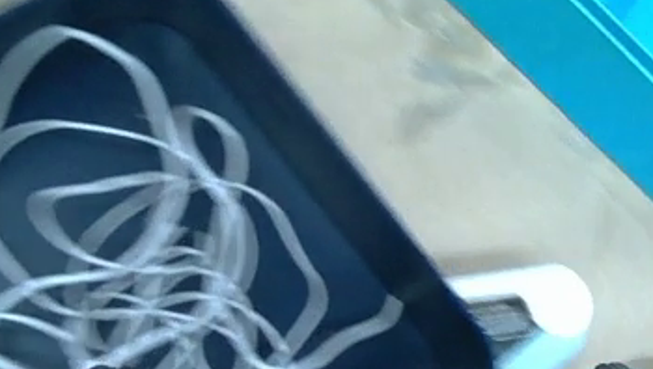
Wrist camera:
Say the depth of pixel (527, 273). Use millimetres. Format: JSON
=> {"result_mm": 293}
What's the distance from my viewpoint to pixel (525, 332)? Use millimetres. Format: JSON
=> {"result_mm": 290}
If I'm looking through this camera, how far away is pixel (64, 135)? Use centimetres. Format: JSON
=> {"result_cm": 28.8}
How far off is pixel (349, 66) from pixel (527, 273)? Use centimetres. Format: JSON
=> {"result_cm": 10.9}
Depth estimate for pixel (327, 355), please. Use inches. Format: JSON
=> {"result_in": 11.4}
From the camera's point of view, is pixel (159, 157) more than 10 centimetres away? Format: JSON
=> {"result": true}
